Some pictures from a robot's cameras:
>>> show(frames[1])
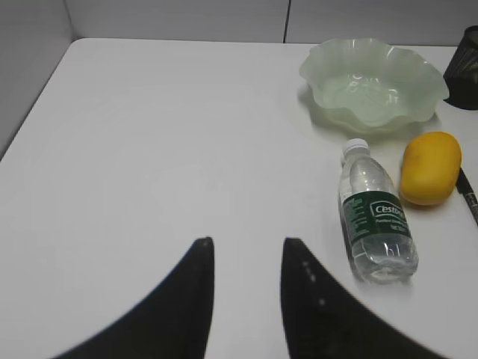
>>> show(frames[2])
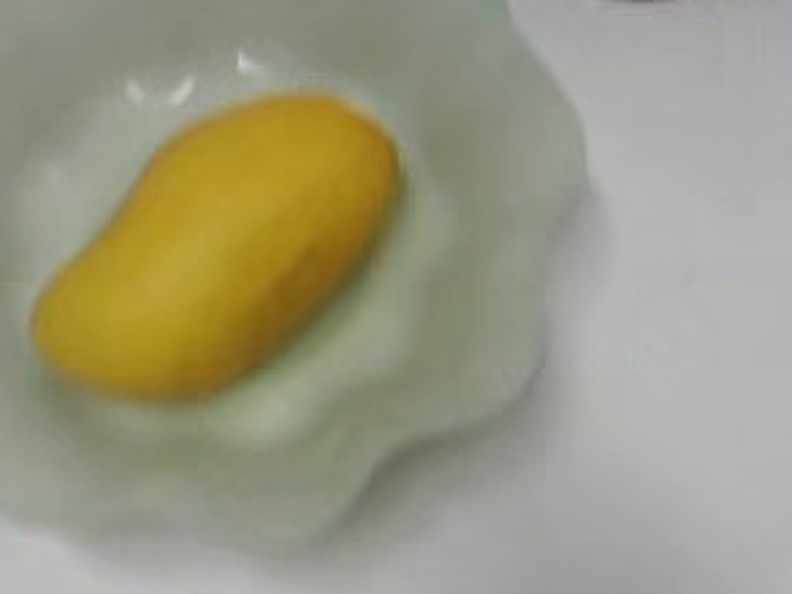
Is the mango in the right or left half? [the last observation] Left.
